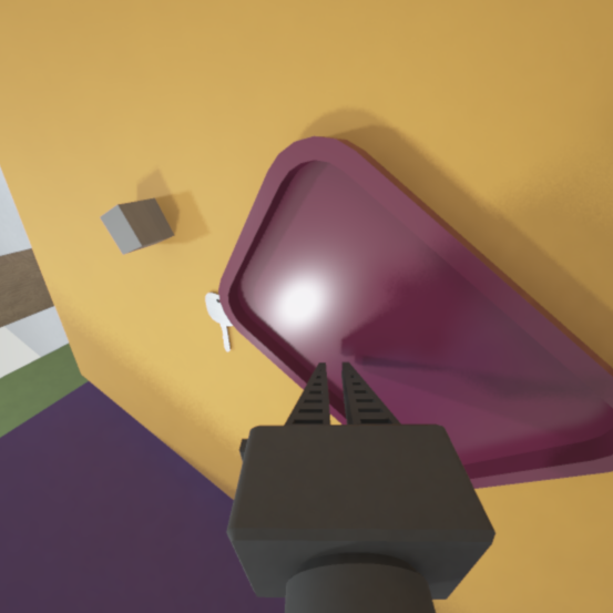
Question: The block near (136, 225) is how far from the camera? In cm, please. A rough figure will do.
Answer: 16 cm

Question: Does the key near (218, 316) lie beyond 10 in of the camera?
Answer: nope

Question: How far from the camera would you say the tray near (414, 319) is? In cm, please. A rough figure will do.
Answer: 13 cm

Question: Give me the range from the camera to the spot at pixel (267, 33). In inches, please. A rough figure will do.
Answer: 4 in

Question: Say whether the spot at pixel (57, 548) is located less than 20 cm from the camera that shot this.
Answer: nope

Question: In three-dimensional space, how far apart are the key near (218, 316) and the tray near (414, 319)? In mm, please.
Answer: 141 mm

